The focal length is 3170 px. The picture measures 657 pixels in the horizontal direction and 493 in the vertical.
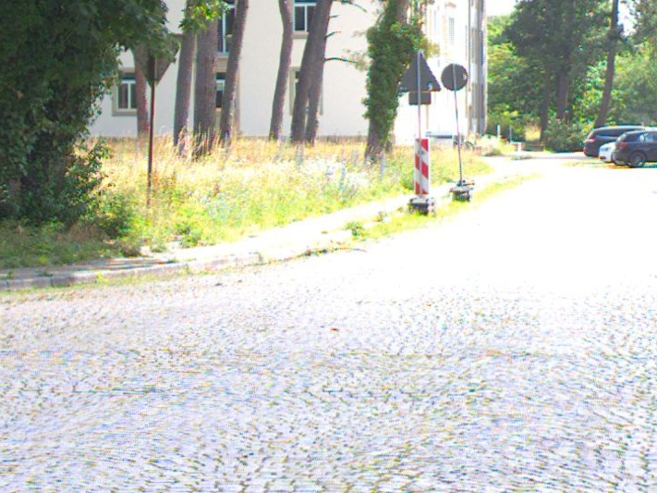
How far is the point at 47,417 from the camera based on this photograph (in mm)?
16188

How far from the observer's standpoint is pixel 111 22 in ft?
119

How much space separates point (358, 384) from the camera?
60.0 ft

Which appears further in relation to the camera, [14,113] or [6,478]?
[14,113]

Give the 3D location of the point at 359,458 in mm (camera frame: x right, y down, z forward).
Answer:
(140, 934, 14108)

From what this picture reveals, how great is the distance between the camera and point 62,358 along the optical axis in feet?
66.9

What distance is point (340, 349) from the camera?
21.2m

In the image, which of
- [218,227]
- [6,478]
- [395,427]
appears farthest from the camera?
[218,227]

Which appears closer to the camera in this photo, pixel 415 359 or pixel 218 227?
pixel 415 359

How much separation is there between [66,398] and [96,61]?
19.5 metres

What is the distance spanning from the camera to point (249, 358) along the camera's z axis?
20.4 meters

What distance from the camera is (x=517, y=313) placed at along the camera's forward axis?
2535cm

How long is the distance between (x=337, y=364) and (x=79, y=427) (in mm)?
4295

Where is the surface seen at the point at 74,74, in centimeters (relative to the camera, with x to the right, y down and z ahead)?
(-299, -201, 3738)

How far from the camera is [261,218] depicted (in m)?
44.8

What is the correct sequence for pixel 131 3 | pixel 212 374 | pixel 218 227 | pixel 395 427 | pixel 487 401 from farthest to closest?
pixel 218 227, pixel 131 3, pixel 212 374, pixel 487 401, pixel 395 427

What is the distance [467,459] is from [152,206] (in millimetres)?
24605

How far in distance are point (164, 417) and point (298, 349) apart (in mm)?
5065

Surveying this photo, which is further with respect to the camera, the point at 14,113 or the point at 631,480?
the point at 14,113

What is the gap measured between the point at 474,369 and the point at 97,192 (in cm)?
1900

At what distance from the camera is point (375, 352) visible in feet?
67.9

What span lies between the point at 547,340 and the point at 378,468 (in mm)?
8295

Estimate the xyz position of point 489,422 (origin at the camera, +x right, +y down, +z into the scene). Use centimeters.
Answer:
(82, 89, 1619)
